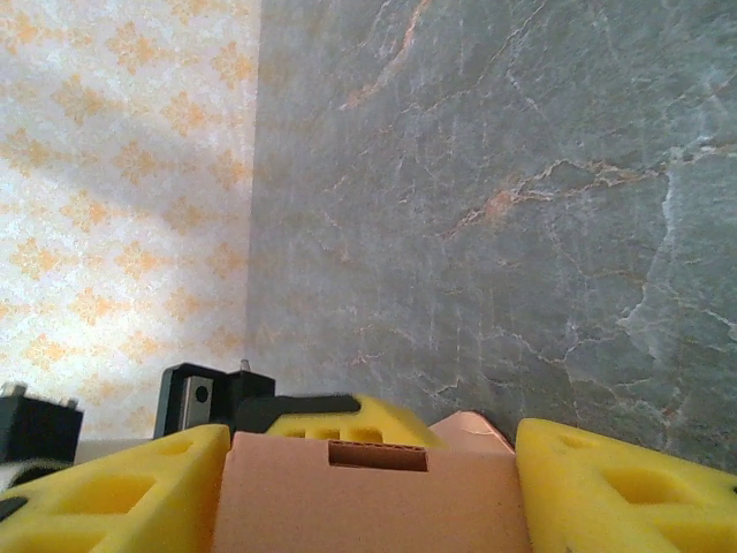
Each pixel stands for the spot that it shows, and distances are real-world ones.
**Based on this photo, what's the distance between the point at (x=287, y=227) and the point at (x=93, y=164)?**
0.333 metres.

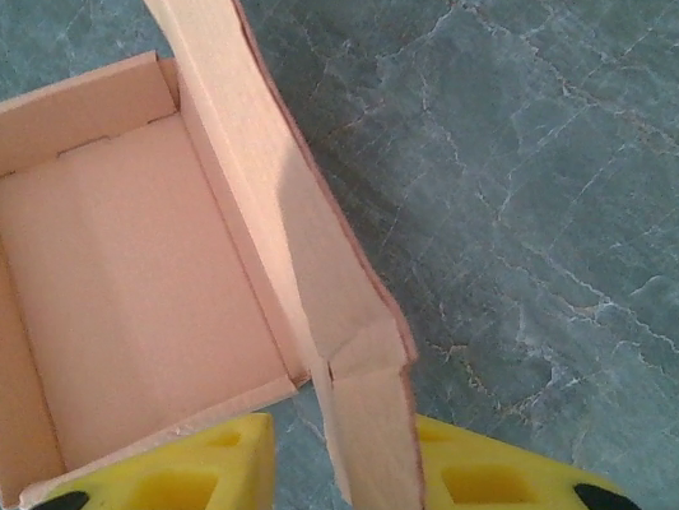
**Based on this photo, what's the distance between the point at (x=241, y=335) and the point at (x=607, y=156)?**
0.168 metres.

